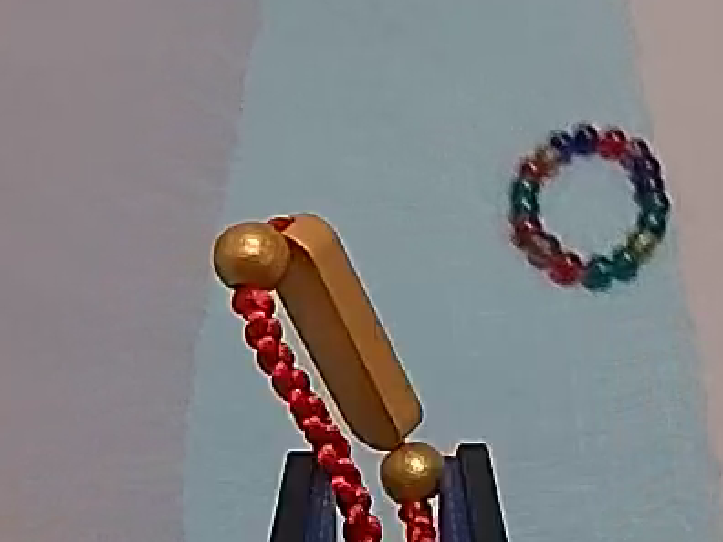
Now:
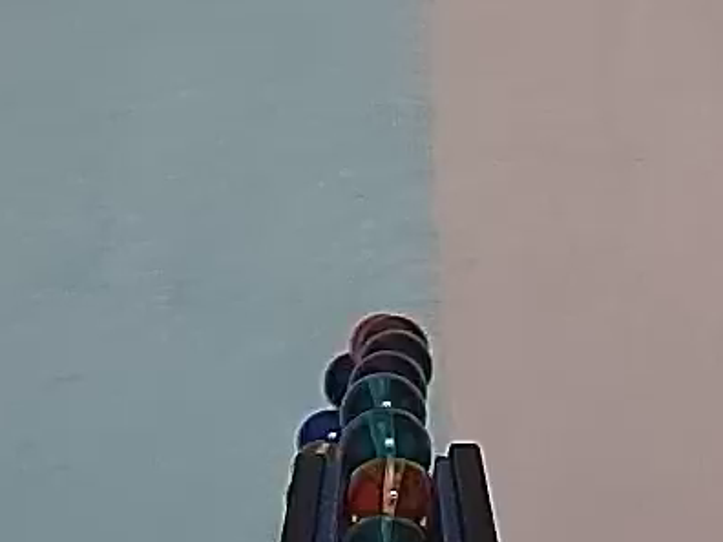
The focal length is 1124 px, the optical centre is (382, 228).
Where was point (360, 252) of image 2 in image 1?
[616, 214]
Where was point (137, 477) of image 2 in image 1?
[490, 356]
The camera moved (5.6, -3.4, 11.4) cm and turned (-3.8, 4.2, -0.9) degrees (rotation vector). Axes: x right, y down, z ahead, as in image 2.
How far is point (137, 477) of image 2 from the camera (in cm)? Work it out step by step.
Same point in image 1: (490, 356)
Lens distortion: too large to triangulate
Depth by eye ≈ 21.6 cm
